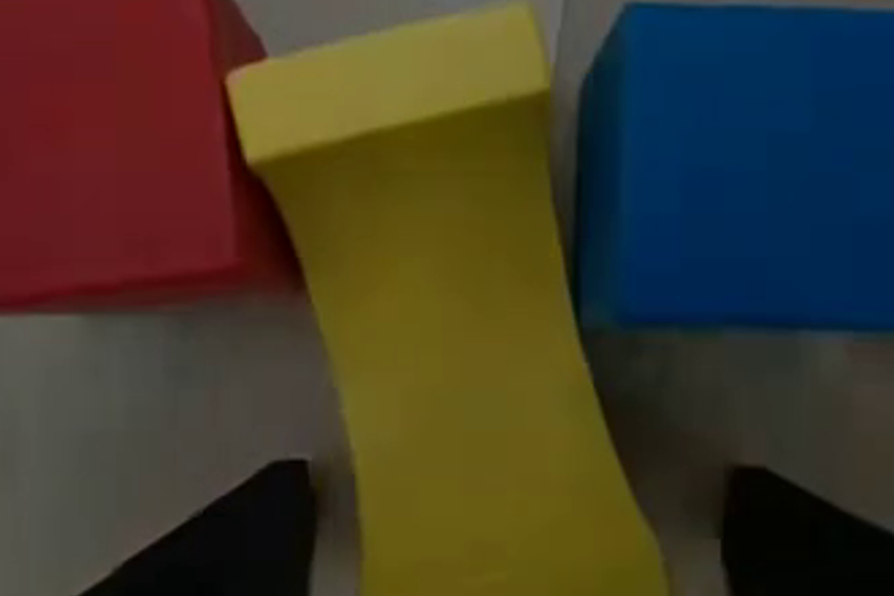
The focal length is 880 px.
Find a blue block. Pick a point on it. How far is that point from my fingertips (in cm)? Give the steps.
Where the fingertips would meet: at (512, 506), depth ≈ 10.9 cm
Blue block: at (765, 109), depth ≈ 7.8 cm
Ahead = object depth - fingertip depth = 7.8 - 10.9 = -3.1 cm
Right of the fingertips ≈ 2.0 cm
Down from the fingertips ≈ -4.1 cm
Total distance = sqrt(ahead^2 + right^2 + down^2) = sqrt((-3.1)^2 + 2.0^2 + (-4.1)^2) = 5.5 cm
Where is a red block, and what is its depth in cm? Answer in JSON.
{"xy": [98, 207], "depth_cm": 7.9}
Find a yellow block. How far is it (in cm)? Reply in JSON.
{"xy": [394, 120], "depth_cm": 7.8}
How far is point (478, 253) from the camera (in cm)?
8.9
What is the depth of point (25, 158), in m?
0.08
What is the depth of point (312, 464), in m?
0.11
